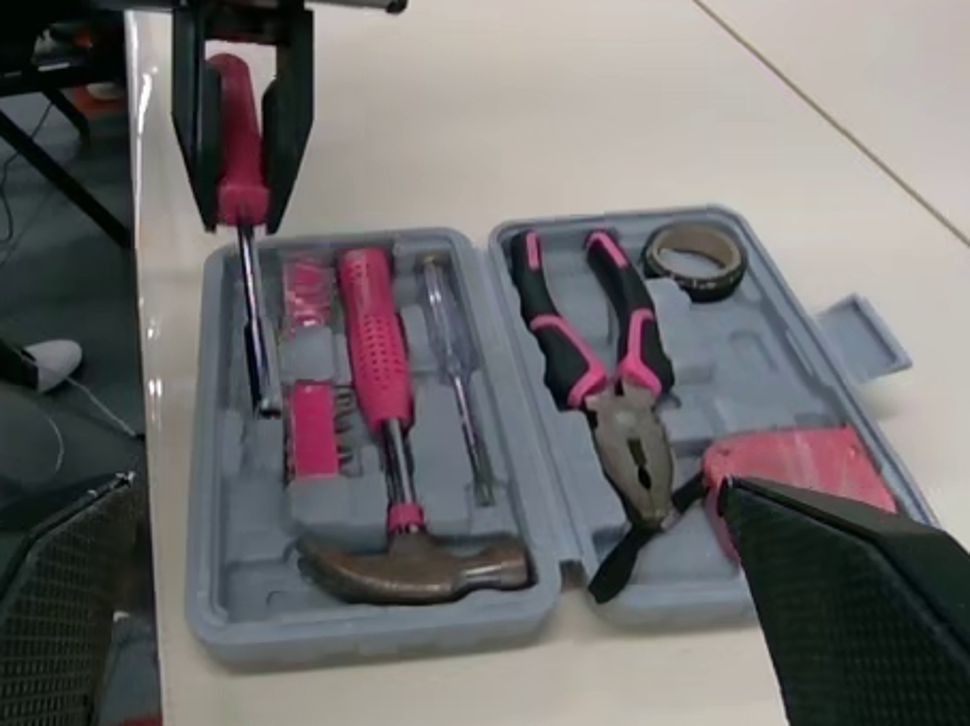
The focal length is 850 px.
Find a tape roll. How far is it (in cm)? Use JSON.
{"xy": [679, 238], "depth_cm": 37.9}
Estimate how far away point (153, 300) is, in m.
0.388
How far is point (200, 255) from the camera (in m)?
0.409
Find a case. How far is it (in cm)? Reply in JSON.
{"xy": [761, 365], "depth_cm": 32.8}
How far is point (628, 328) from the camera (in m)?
0.333
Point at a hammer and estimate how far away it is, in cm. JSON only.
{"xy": [418, 570], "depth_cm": 26.9}
